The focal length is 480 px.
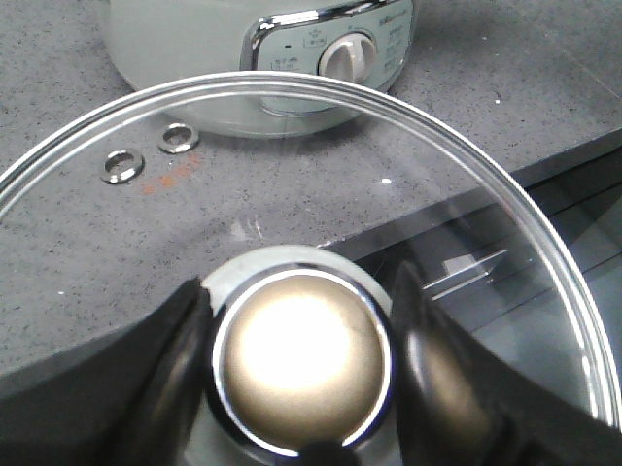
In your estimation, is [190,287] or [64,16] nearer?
[190,287]

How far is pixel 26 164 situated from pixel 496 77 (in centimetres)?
39.3

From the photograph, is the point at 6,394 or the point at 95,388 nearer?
the point at 95,388

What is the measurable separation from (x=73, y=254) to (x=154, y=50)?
139 millimetres

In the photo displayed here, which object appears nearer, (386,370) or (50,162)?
(386,370)

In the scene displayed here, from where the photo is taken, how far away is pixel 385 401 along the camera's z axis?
10.2 cm

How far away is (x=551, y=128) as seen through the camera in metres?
0.400

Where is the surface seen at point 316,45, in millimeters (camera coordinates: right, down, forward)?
(3, -97, 280)

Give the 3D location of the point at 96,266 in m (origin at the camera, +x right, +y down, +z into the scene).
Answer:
(-0.135, 0.035, 0.301)

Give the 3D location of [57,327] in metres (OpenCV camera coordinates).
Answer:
(-0.146, 0.067, 0.277)

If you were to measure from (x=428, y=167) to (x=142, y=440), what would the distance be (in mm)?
318

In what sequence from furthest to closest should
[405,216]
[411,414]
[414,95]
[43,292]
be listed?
[414,95] → [405,216] → [43,292] → [411,414]

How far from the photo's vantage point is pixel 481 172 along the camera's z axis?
0.197m

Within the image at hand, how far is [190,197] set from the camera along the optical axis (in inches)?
13.33

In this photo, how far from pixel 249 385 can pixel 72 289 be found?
0.231 metres

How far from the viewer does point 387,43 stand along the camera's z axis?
12.15 inches

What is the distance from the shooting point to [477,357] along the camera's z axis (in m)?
0.086

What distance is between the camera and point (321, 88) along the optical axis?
0.199m

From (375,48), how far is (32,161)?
0.694 ft

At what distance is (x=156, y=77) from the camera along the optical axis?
0.318 metres

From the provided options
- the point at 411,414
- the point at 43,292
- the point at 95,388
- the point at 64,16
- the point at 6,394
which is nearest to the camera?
the point at 95,388

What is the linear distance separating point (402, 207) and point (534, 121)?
15.0 cm

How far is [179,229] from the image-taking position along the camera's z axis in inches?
12.69
